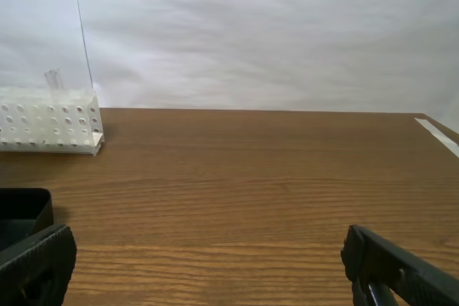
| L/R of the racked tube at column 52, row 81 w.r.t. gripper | left |
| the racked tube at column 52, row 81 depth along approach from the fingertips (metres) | 0.350 |
